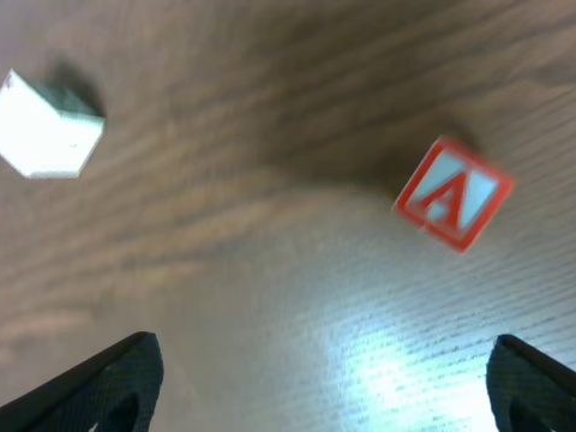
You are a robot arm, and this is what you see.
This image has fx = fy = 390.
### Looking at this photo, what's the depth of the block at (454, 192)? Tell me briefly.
Along the camera's viewing axis, the block at (454, 192) is 129 mm out.

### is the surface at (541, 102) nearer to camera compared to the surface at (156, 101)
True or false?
true

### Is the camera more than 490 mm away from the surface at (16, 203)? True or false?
false

